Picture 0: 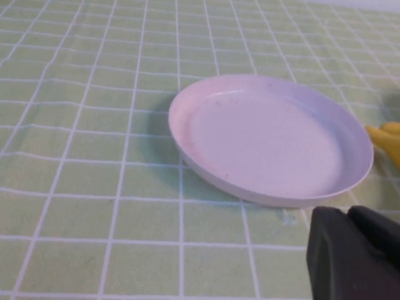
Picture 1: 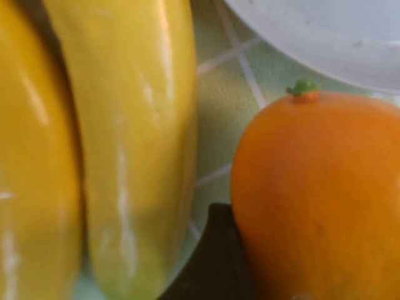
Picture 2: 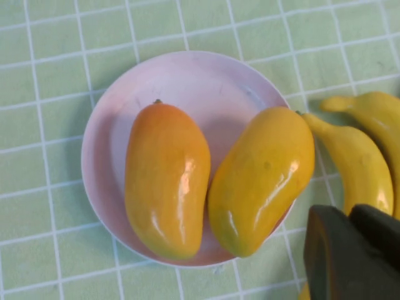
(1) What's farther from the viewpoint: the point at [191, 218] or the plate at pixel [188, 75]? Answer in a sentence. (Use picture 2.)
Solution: The plate at pixel [188, 75] is the more distant one.
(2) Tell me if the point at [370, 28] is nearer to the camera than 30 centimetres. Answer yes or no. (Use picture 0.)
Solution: No
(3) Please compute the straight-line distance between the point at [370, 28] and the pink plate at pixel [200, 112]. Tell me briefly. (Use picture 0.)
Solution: Straight line: 40.8 centimetres.
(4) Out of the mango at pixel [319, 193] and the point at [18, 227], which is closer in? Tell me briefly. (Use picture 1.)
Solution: The mango at pixel [319, 193], I think.
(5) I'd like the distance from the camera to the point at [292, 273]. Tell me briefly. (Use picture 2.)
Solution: Maybe 31.1 centimetres.
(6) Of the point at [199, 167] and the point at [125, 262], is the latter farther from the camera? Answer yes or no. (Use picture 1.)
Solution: No
